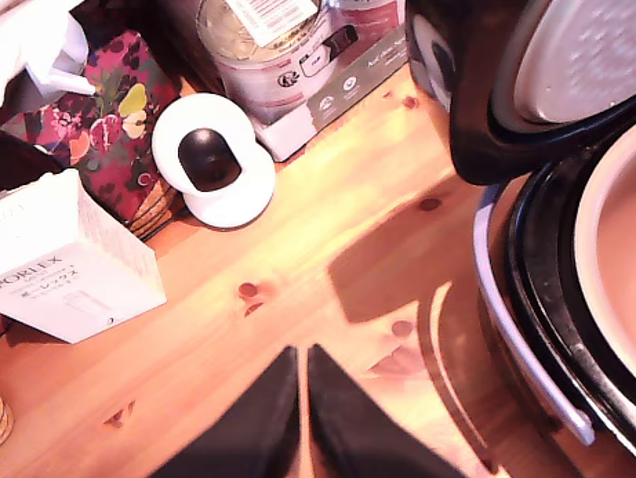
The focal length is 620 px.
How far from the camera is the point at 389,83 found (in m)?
0.565

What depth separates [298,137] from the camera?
0.535 meters

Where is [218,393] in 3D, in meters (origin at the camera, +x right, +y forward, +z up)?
(-0.077, 0.483, -0.119)

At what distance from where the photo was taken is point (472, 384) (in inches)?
17.83

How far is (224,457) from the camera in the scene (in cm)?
8.7

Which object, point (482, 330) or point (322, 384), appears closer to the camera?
point (322, 384)

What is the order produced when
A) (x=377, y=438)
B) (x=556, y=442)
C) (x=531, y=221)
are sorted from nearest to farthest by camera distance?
(x=377, y=438) < (x=531, y=221) < (x=556, y=442)

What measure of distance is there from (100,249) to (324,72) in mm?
230

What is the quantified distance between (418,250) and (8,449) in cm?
36.3

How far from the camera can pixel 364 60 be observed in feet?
1.747

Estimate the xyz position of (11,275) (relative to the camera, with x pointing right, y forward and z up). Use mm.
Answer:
(-197, 392, -24)

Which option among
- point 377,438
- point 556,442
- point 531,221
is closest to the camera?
point 377,438

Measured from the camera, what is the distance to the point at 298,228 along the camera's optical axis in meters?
0.523

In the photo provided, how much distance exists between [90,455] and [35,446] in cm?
4.9

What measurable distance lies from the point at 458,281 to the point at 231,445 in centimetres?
41.0

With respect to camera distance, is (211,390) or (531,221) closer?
(531,221)

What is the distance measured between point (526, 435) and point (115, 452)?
0.300m

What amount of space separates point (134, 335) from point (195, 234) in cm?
9.9

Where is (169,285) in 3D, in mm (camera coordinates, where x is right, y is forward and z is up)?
(-126, 524, -39)

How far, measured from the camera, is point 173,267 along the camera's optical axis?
53.0 cm

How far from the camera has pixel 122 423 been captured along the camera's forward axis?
0.487m

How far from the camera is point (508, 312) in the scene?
30.1 cm

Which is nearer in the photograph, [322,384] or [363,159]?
[322,384]
